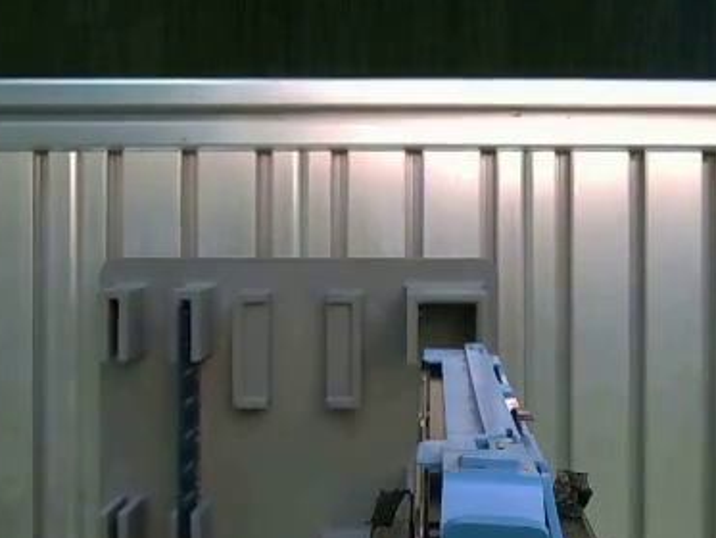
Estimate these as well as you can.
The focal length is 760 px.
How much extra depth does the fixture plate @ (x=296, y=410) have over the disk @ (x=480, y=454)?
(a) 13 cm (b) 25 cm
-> b
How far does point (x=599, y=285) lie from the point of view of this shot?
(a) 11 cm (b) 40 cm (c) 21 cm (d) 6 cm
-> b
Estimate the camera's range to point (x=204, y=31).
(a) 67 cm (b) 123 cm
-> b
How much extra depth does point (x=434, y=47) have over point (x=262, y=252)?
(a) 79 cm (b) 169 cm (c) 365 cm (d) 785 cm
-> a
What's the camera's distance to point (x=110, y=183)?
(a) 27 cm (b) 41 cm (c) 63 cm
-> b
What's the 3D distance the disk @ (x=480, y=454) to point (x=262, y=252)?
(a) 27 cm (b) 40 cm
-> a
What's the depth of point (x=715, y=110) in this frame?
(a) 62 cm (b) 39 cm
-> b
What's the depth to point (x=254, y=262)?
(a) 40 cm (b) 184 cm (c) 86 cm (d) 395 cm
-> a
